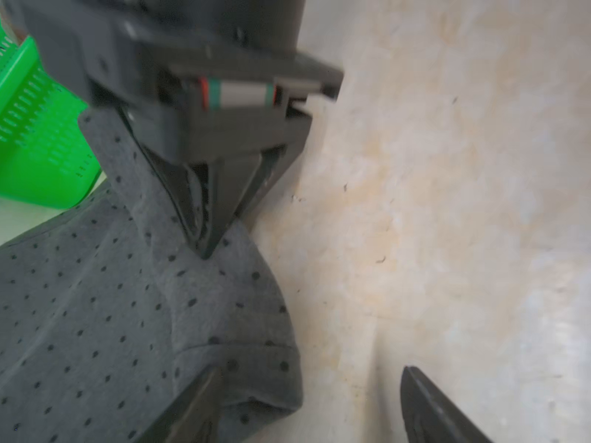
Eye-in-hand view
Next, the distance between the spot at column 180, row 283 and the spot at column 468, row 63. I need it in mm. 214 mm
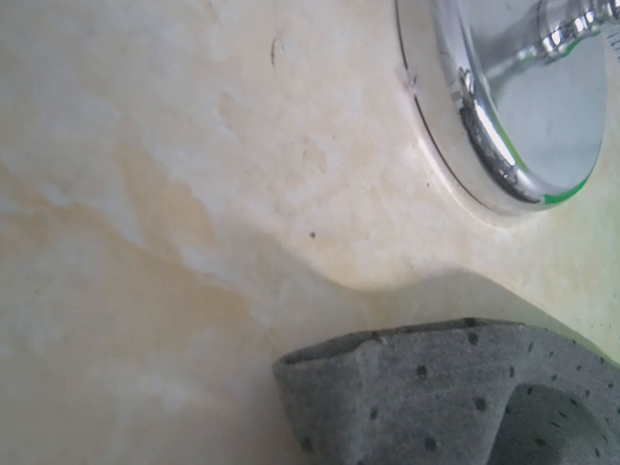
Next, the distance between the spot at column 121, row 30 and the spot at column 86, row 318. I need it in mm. 61 mm
